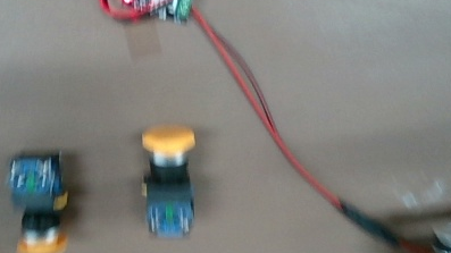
(1) Quick check: the yellow-capped button at (168,140) wider than 28 millimeters?
Solution: yes
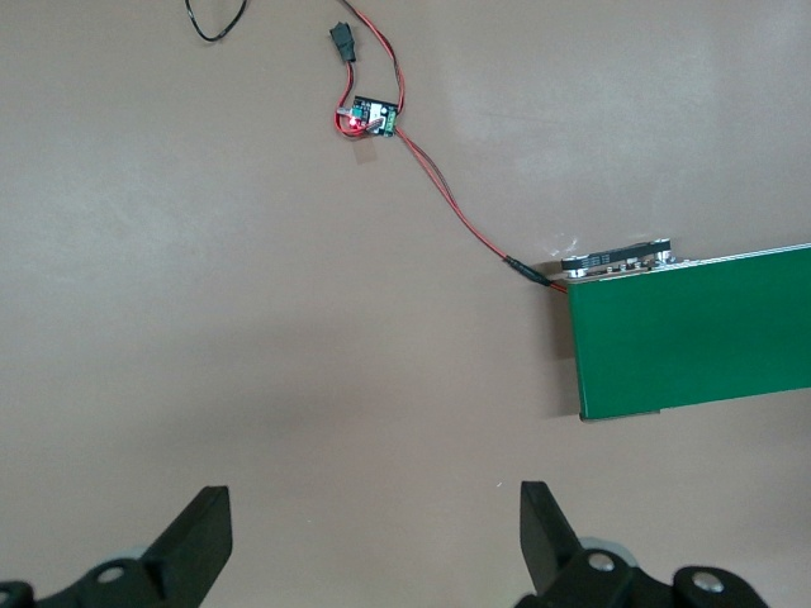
(2) Quick check: the small circuit board at (368,110) wider than 61 millimeters?
Solution: no
